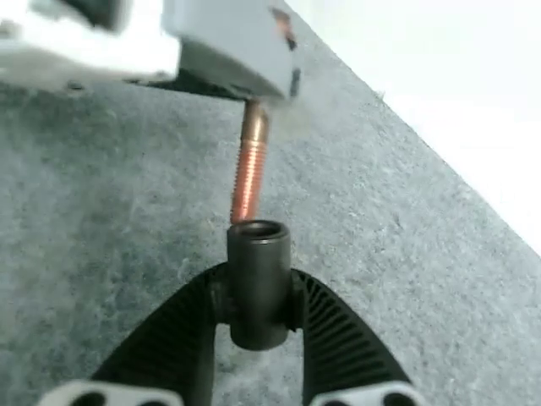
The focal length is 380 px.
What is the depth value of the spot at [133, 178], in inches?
8.8 inches
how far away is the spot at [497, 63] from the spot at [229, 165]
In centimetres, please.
30.2 centimetres
